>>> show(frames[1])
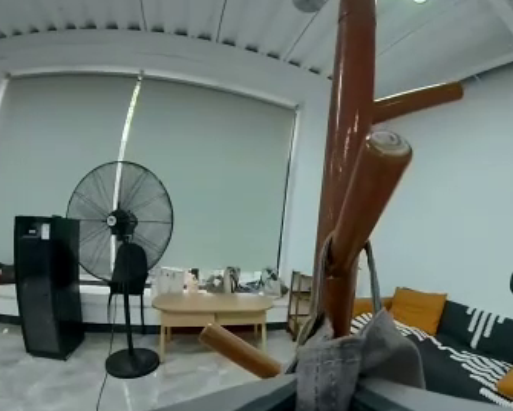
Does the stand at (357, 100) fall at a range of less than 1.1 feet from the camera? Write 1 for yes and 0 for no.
1
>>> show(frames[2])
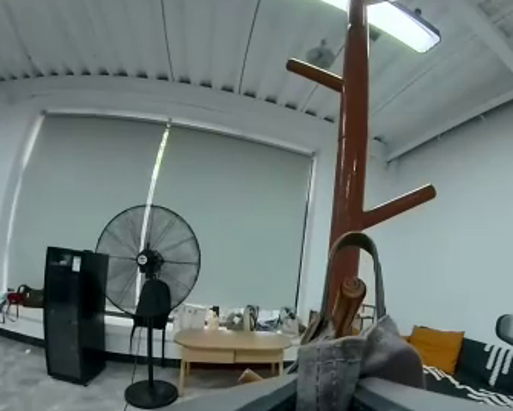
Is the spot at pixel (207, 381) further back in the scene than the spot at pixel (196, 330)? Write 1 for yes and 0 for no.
0
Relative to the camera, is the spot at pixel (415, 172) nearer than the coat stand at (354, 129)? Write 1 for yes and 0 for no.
0
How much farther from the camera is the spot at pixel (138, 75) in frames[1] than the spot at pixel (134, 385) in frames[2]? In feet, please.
3.2 feet
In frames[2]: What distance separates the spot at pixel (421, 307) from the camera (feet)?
around 5.8 feet
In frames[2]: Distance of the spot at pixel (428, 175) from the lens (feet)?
around 7.2 feet
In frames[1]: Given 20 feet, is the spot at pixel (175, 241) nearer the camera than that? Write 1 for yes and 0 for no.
1
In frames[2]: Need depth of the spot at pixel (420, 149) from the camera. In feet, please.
around 8.0 feet
